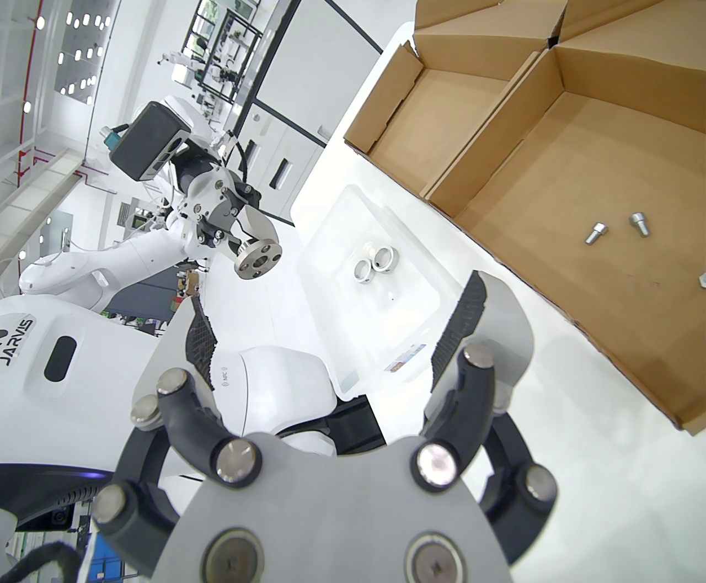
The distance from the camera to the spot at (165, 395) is 7.5 cm.
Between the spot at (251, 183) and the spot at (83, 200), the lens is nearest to the spot at (251, 183).
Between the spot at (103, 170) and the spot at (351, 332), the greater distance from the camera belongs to the spot at (103, 170).
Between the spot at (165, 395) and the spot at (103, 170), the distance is 756.7 cm.
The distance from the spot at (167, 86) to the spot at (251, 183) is 635.7 cm.
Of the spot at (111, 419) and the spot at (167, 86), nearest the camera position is the spot at (111, 419).
